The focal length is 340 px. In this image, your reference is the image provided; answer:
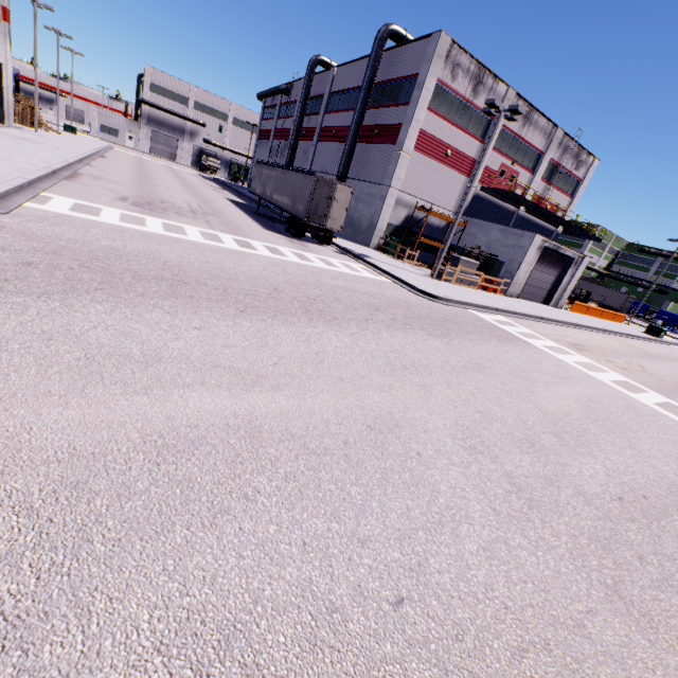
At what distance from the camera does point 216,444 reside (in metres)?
3.85

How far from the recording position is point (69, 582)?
232 cm

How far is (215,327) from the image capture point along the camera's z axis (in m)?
6.54

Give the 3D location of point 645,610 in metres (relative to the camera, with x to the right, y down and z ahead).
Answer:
(3.24, 2.87, 3.58)

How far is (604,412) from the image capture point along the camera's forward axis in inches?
357

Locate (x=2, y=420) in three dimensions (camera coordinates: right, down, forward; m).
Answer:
(-3.27, 0.79, 3.29)

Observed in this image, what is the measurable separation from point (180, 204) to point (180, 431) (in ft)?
64.1

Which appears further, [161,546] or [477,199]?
[477,199]

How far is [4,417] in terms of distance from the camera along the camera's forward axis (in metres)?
3.32

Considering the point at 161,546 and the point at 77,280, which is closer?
the point at 161,546

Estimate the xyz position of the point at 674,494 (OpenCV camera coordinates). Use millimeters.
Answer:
(6046, 2799, 6113)

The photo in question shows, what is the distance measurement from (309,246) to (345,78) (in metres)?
23.9

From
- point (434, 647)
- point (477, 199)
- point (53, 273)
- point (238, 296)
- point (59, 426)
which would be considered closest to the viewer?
point (434, 647)

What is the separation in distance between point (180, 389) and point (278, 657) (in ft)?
10.5

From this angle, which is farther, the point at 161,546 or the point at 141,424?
the point at 141,424

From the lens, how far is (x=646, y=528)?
4918 millimetres

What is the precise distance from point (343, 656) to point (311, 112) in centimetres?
4676

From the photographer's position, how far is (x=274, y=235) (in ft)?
65.8

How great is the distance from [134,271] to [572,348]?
18.3 m

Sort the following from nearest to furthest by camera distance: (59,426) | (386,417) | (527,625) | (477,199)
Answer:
1. (527,625)
2. (59,426)
3. (386,417)
4. (477,199)

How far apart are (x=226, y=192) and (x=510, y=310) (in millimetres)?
34430

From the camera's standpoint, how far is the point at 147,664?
6.79ft

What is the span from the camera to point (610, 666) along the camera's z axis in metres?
2.93
